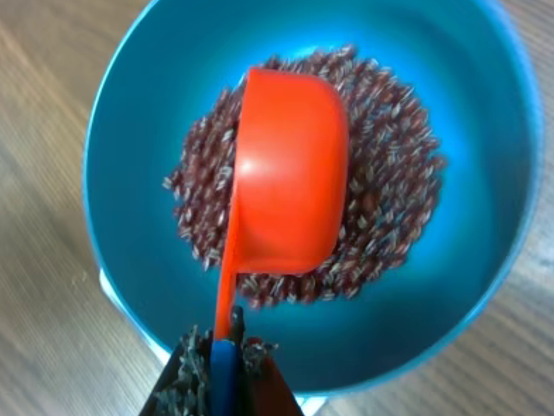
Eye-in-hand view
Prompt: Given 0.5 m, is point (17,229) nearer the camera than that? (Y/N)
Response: Y.

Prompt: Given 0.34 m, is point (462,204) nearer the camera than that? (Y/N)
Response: Y.

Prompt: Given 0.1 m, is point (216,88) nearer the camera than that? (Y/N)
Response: N.

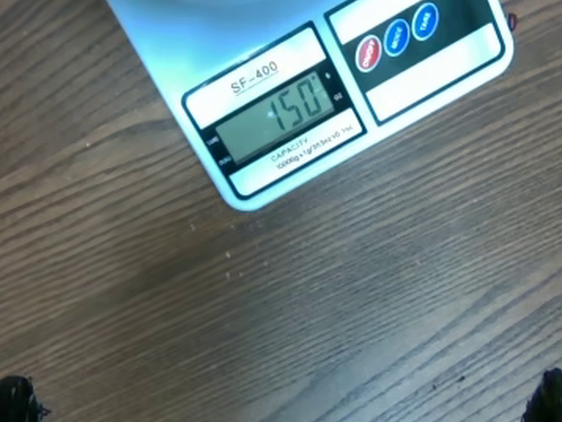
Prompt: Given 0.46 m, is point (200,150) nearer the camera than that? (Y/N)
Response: Y.

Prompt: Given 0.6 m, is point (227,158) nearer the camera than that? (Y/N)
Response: Y.

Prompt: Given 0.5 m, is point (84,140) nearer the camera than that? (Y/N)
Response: Y.

